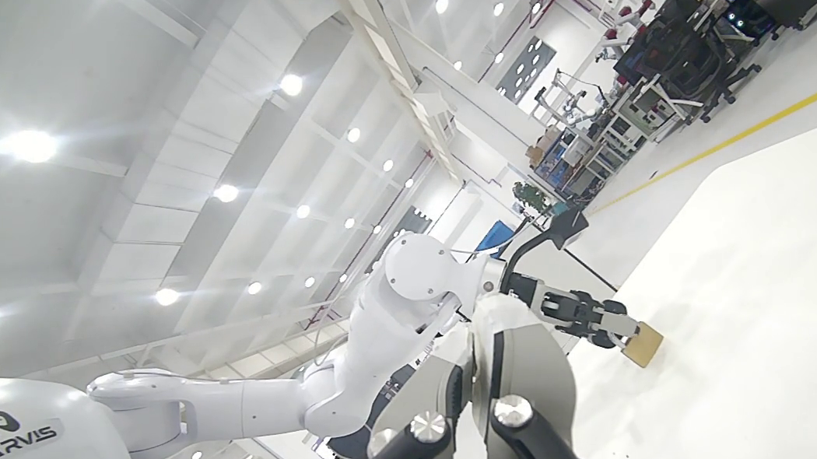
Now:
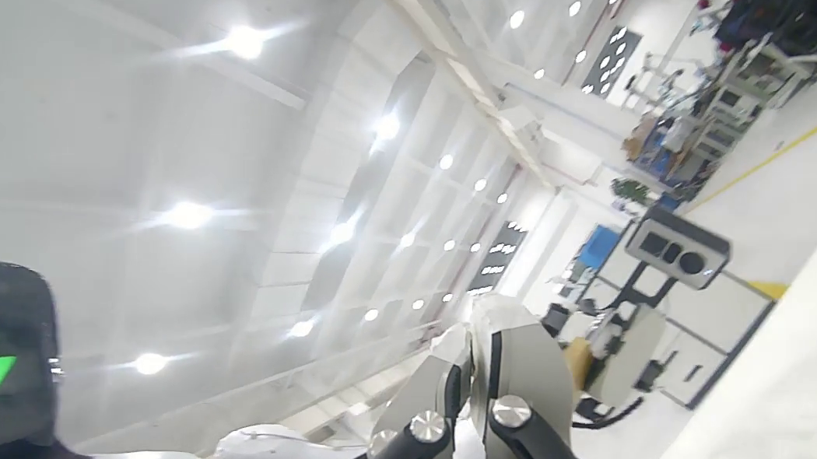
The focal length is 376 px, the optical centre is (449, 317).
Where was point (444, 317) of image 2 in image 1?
[338, 298]
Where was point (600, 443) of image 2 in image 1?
hidden
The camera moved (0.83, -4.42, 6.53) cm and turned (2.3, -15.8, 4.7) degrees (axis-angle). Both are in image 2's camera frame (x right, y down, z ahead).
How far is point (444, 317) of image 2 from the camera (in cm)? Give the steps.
In image 1: (338, 298)
Lens distortion: small
Corrected for the turn = (338, 298) rotated by (-2.3, 15.8, -4.7) degrees = (444, 318)
Parallax in y = 318 - 317 = 1 px, too small to triangulate
Estimated depth ≈ 819.1 cm
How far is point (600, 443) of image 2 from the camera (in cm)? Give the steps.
In image 1: hidden, so can't triangulate
Estimated depth ≈ 322.0 cm
